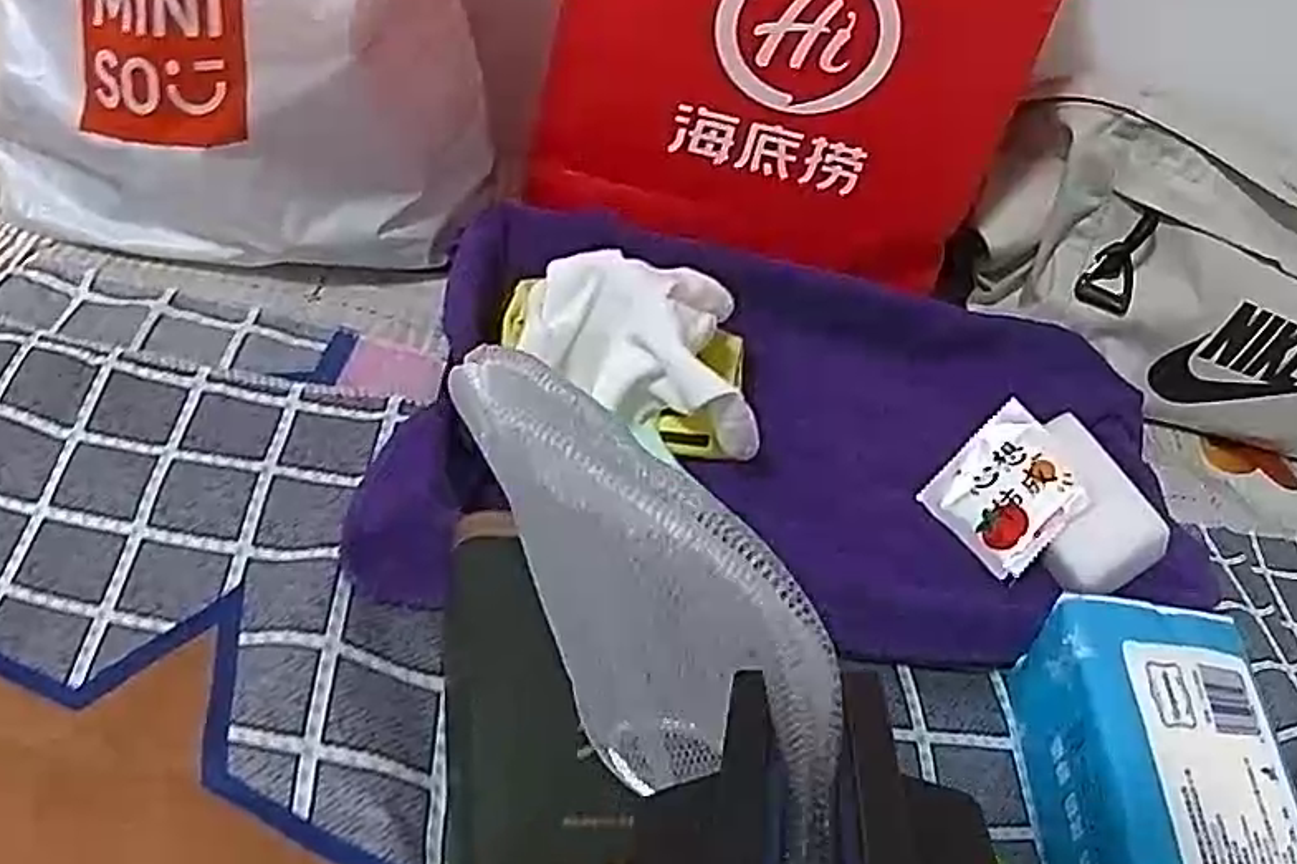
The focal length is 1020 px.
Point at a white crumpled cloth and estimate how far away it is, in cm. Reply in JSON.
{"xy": [636, 321], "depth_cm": 38.2}
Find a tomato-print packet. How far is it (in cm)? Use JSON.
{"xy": [1033, 520], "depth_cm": 43.7}
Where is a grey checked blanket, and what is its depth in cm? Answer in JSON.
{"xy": [40, 437], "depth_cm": 31.5}
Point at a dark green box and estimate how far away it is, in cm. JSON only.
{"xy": [520, 752], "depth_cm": 24.3}
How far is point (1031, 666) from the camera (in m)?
0.379
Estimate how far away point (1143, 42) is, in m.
0.587
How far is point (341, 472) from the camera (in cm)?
36.1
